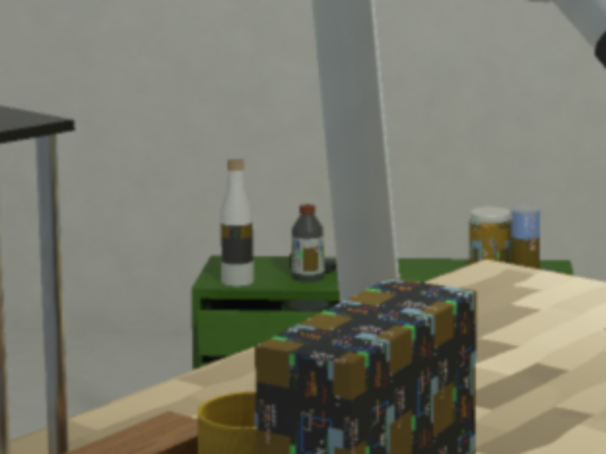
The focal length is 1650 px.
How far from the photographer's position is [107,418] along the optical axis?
1.347 meters

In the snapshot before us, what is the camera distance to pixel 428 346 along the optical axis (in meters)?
0.960

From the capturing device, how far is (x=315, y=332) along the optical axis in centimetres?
93.3

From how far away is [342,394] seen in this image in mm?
888
